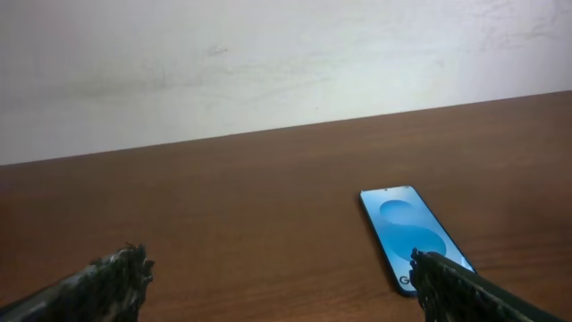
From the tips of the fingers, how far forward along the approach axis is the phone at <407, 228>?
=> The gripper's remaining advance to be level with the phone at <407, 228> is 19.3 centimeters.
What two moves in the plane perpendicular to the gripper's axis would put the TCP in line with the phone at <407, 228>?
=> The sideways and vertical offset from the gripper's axis to the phone at <407, 228> is 14.0 centimeters to the right and 14.2 centimeters down.
